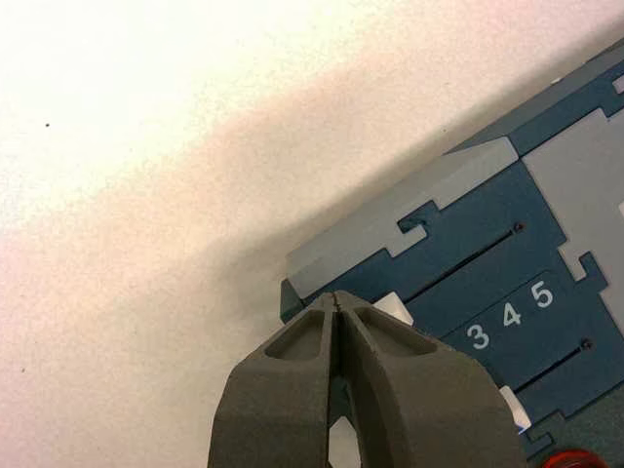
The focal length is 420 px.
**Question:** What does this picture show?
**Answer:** It shows a dark gripper in front of a blue and grey panel with slots and printed numbers, resting on a pale surface.

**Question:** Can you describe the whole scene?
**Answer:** A dark gripper with its two fingers together reaches in from the bottom over a pale surface. To the right is a dark blue and grey panel with interlocking edges, narrow slots, white pieces and the printed numbers 3, 4 and 5. Part of a round red object shows at the bottom edge.

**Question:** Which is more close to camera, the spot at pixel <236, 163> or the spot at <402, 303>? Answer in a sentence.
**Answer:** The spot at <402, 303> is nearer.

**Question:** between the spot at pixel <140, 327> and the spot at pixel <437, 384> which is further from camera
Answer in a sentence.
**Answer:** The spot at pixel <140, 327>, it's more distant.

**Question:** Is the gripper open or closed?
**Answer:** Closed, or very nearly so

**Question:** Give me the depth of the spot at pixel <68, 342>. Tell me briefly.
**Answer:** Roughly 239 mm from the viewpoint.

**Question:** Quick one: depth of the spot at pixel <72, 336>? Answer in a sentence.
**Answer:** Its depth is about 239 mm.

